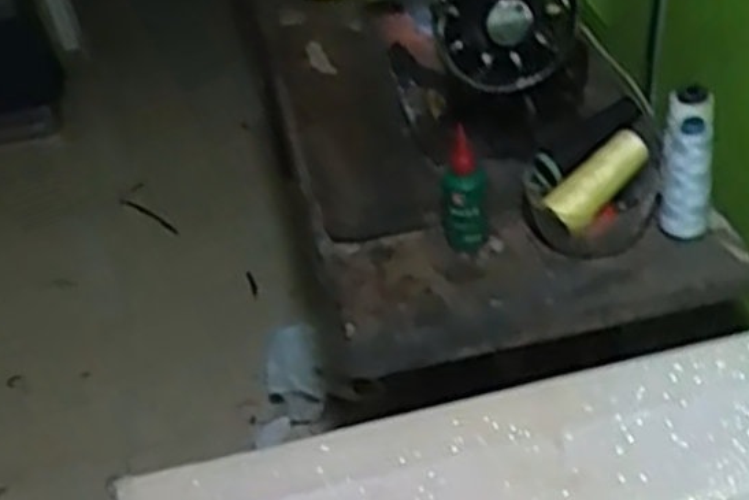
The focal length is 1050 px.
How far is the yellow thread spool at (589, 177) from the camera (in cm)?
97.4
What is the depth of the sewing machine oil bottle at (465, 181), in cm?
97.9
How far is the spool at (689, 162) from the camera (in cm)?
96.5
